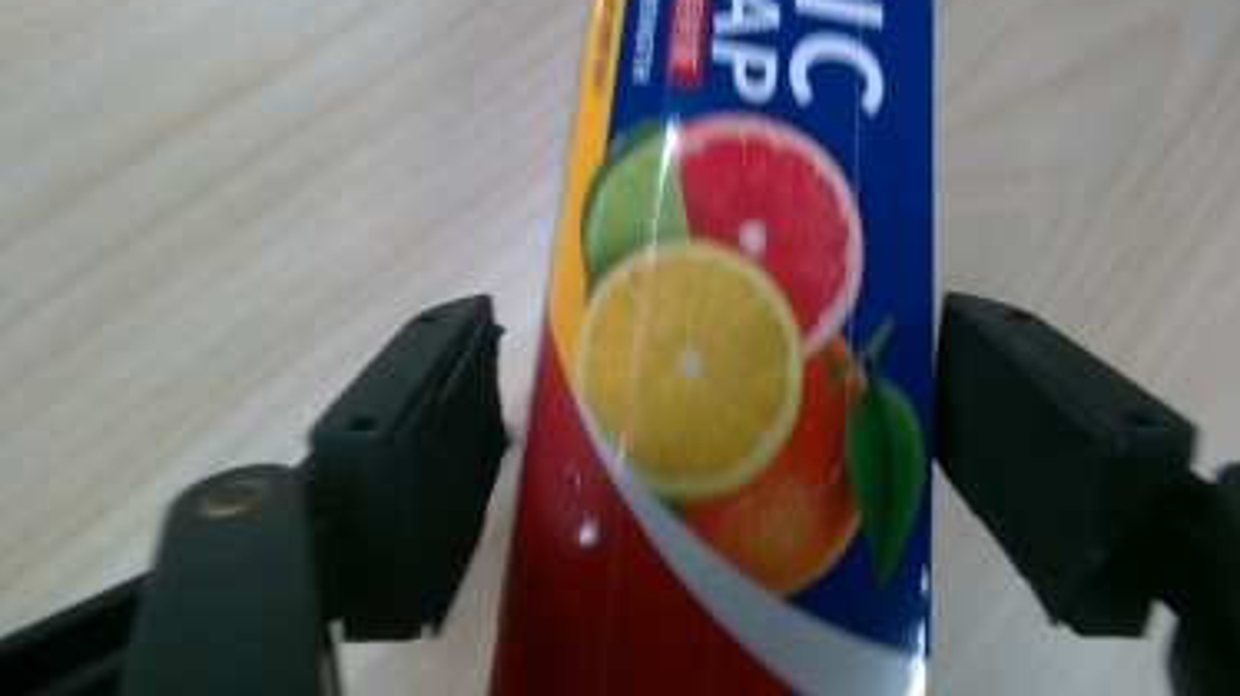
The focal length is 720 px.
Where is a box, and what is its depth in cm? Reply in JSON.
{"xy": [717, 571], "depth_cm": 7.5}
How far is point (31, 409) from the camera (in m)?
0.13
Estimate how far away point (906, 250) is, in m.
0.09
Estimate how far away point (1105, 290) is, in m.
0.16
